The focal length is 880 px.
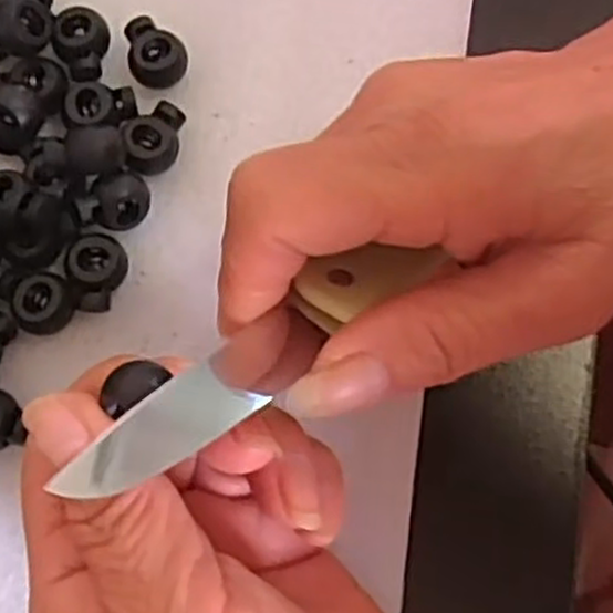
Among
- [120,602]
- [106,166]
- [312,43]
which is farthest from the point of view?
[312,43]

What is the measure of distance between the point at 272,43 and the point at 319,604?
18.4 cm

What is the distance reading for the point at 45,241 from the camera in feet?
0.88

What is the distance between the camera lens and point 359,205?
0.608ft

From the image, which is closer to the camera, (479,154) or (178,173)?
(479,154)

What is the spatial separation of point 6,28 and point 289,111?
0.10 m

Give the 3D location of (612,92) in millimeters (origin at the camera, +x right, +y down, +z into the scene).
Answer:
(71, -50, 206)

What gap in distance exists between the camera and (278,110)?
295 millimetres

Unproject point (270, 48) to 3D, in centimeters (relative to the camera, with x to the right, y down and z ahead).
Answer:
(-1.2, -8.9, 30.2)

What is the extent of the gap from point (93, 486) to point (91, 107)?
14.9 centimetres

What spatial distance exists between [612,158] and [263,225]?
0.08 metres

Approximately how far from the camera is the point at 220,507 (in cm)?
22.9

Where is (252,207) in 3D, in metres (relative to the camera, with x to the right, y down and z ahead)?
(-0.011, -0.021, 0.186)

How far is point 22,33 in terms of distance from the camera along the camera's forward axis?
27.3 cm

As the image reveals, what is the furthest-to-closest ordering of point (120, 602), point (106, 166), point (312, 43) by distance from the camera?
point (312, 43)
point (106, 166)
point (120, 602)

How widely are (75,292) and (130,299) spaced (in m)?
0.02

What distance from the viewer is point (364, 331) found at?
7.89 inches

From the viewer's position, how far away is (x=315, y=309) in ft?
0.70

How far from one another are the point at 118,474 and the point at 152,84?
0.16 meters

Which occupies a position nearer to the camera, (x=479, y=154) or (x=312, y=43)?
(x=479, y=154)

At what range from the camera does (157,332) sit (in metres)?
0.28

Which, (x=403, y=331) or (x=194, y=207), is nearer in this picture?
(x=403, y=331)

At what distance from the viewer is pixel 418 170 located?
7.20 inches
